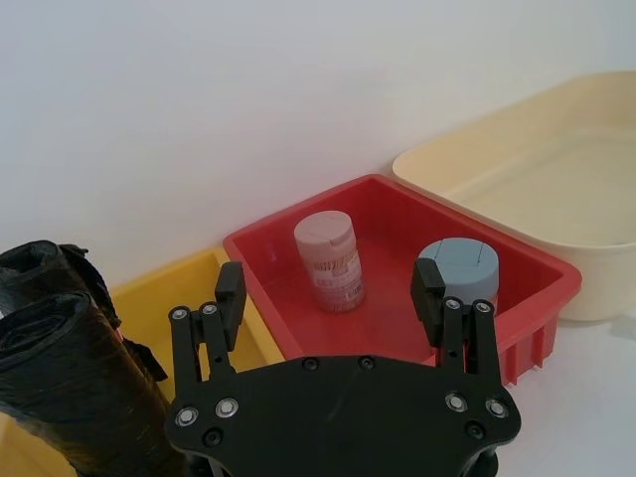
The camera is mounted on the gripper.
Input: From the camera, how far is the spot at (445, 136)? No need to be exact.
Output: From the look of it, the spot at (445, 136) is 44 cm from the camera.
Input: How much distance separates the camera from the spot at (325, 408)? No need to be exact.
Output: The spot at (325, 408) appears at a camera distance of 10 cm.
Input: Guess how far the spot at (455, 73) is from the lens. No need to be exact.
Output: The spot at (455, 73) lies at roughly 44 cm from the camera.
